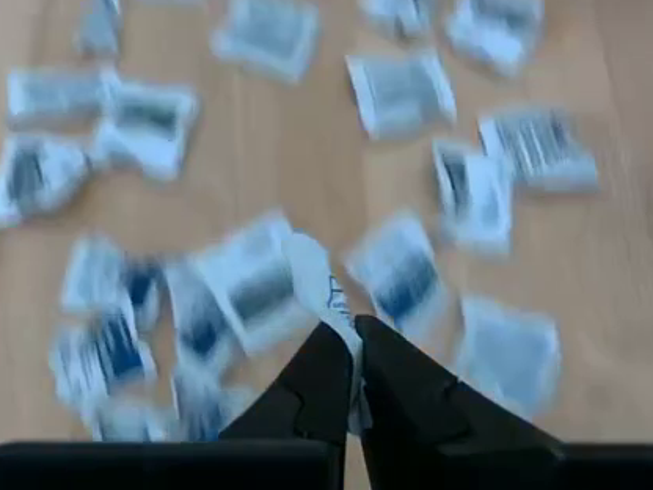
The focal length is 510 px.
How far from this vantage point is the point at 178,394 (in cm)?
22.2

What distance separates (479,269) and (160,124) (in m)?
0.183

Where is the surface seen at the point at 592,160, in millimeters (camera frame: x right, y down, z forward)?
(139, -44, 275)

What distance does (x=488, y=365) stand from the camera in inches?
9.23

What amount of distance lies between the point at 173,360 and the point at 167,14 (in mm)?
206

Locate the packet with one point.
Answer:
[313, 275]

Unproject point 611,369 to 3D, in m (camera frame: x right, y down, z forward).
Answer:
(0.129, 0.057, 0.238)

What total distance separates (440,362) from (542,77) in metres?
0.172

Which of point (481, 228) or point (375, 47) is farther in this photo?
point (375, 47)

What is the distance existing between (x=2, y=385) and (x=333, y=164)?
0.193 m

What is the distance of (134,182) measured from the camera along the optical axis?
26.2 cm

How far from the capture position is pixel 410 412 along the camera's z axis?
66 mm

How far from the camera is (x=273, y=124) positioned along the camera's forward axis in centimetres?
27.7

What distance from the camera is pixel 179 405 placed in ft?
0.721

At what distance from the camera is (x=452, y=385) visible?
73mm

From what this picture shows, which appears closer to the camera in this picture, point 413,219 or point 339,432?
point 339,432

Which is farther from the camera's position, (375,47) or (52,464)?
(375,47)

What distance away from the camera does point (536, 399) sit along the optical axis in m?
0.230
